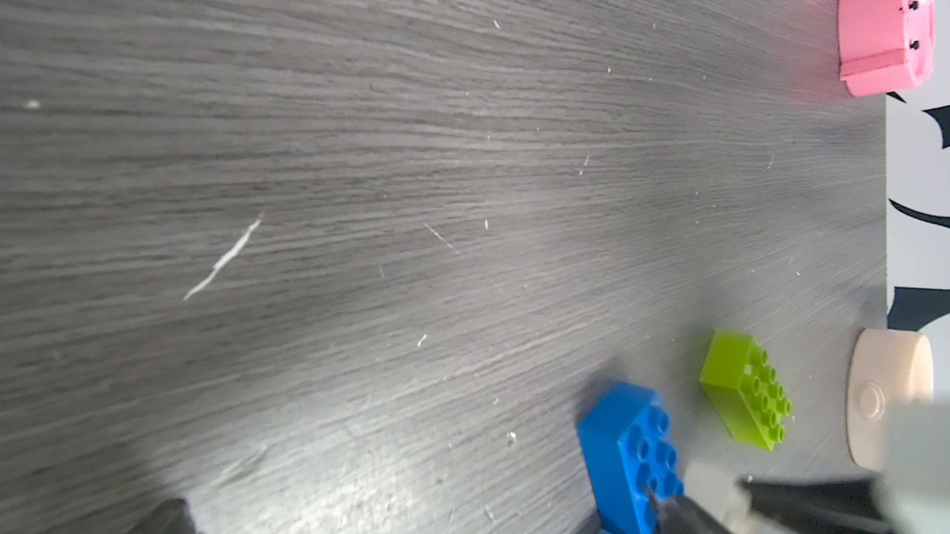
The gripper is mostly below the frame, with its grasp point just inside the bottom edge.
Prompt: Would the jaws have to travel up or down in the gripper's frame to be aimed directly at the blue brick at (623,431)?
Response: In gripper coordinates, pointing straight at the blue brick at (623,431) requires the gripper to move down.

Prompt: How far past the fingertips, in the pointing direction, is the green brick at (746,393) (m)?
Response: That'd be 0.118 metres.

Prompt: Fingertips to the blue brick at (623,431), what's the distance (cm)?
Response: Roughly 11.1 centimetres.

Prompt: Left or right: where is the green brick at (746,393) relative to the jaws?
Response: I'm going with right.

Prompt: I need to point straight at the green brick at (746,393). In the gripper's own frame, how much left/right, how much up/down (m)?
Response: It's 0.162 metres to the right and 0.073 metres down.

